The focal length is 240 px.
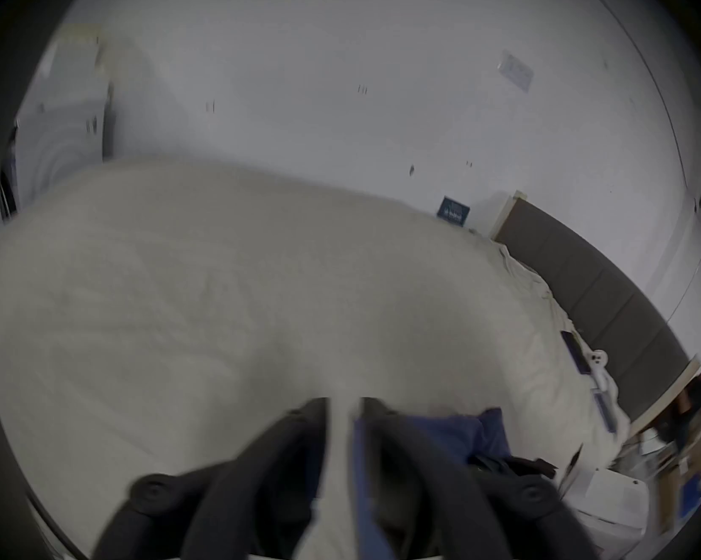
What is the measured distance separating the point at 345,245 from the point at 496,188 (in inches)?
42.92

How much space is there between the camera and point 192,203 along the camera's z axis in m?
0.476

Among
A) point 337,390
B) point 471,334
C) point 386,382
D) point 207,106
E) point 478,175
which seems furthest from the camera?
point 478,175

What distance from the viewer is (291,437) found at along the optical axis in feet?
0.231

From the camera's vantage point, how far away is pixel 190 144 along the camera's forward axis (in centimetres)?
85.7

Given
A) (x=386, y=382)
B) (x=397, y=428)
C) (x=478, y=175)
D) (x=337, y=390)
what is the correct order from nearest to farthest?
1. (x=397, y=428)
2. (x=337, y=390)
3. (x=386, y=382)
4. (x=478, y=175)

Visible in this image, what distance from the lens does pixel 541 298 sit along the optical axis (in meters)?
0.716

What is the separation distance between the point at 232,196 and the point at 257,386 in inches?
20.95

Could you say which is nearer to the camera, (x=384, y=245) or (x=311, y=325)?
(x=311, y=325)

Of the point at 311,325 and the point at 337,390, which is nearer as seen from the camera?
the point at 337,390

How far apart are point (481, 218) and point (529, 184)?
39.7cm

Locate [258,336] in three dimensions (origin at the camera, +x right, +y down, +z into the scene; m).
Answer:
(-0.109, 0.067, 0.266)

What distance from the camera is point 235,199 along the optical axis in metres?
0.559

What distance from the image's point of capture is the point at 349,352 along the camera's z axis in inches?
11.67

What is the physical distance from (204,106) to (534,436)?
4.962 feet

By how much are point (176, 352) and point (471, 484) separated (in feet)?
0.909

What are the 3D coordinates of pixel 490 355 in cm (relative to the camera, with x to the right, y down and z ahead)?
(26.4, 13.8, 38.6)

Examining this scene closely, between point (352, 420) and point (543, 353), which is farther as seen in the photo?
point (543, 353)

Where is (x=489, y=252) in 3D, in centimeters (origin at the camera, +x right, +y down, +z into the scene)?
(58.6, -12.5, 90.9)

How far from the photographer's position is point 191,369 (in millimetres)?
201

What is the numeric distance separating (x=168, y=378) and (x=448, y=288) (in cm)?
53.7

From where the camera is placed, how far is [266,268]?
37.2 centimetres

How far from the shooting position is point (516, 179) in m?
1.075
